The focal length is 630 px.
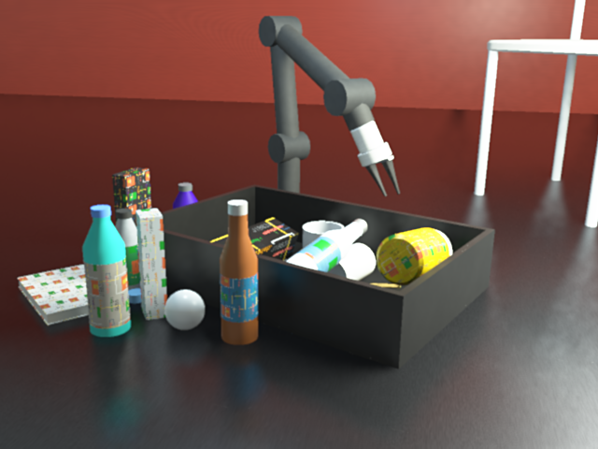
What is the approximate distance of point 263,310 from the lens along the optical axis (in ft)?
3.600

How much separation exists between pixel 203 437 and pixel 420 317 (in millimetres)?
389

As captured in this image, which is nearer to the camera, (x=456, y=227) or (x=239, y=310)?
(x=239, y=310)

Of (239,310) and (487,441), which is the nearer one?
(487,441)

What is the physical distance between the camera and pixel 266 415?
33.18 inches

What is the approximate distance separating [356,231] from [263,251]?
0.194 metres

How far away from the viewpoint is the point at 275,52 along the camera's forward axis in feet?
5.471

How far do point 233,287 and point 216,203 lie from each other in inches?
18.72

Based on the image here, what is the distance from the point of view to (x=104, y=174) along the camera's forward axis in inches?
86.10

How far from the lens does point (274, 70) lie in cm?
168.2

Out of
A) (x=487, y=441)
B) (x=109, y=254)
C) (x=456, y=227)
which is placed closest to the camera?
(x=487, y=441)

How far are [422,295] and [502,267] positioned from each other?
46.6 centimetres

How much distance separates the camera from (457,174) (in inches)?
88.68

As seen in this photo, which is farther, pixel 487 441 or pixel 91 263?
pixel 91 263

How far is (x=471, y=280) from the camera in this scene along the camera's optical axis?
1.178m

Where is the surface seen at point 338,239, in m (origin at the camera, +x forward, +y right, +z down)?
(1.163, 0.073, 0.028)

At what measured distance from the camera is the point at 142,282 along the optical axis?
1.105 meters

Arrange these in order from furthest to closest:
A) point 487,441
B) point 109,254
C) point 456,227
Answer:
point 456,227 → point 109,254 → point 487,441

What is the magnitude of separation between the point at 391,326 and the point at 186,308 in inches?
13.22

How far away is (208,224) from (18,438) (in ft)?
2.349

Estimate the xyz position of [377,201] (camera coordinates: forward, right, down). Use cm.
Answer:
(188.9, 23.1, -6.8)

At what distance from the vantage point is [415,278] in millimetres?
1040

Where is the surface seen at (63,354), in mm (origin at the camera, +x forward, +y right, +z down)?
(988, -370, 204)
